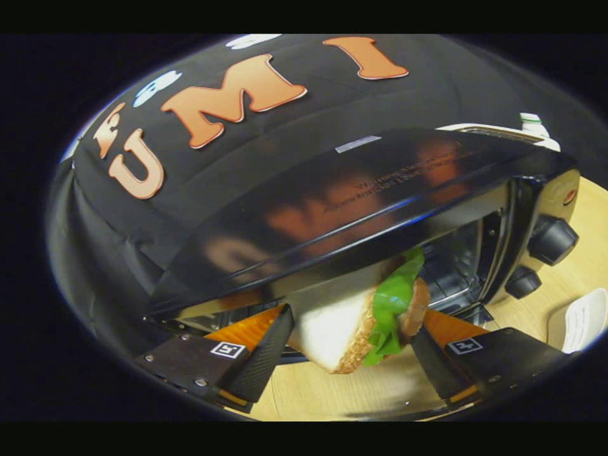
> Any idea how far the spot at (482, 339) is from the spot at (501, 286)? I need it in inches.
Around 3.2 inches.
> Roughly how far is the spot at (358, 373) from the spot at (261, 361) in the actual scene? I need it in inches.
Somewhere around 6.4 inches.
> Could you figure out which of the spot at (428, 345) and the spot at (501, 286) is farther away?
Farther: the spot at (501, 286)
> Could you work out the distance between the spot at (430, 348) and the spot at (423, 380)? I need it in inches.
Best guess: 5.1 inches.
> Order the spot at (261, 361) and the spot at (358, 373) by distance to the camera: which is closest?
It looks like the spot at (261, 361) is nearer.
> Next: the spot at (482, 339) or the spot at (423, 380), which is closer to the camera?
The spot at (482, 339), it seems.
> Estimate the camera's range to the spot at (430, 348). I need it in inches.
2.8 inches or so.
